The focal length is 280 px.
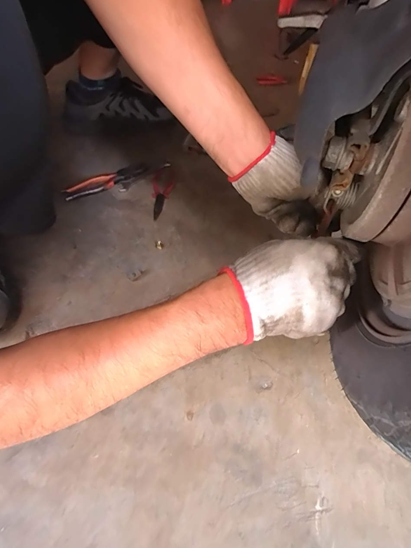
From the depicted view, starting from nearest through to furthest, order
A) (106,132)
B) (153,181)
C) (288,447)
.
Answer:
(288,447) < (153,181) < (106,132)

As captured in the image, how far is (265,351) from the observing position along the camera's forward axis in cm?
39.7

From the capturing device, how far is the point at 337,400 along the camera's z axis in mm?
359

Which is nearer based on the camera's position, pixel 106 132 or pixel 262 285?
pixel 262 285

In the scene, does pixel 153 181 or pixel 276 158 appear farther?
pixel 153 181

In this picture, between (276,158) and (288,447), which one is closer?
(276,158)

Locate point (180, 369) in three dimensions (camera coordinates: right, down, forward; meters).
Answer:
(-0.033, 0.128, 0.380)

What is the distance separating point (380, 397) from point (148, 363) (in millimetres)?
155

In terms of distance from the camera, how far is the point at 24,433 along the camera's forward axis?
19.6cm

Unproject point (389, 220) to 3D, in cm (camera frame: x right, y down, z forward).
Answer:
(12.5, -3.6, 19.2)

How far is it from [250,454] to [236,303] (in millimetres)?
210

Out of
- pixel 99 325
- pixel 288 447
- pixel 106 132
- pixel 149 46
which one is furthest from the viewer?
pixel 106 132

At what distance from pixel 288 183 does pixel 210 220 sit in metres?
0.27

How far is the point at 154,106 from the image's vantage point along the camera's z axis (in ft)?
2.44

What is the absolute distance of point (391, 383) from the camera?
6.48 inches

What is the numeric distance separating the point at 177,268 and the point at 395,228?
34.0cm

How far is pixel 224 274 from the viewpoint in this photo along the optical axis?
236mm

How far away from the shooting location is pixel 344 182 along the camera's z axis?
23.1 cm

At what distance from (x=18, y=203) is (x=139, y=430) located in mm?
282

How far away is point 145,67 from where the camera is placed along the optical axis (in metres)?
0.29

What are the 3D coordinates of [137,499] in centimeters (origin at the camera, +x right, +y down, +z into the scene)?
(-7.2, 23.9, 30.1)

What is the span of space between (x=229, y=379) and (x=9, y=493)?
27.1cm

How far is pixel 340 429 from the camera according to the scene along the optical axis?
13.41 inches
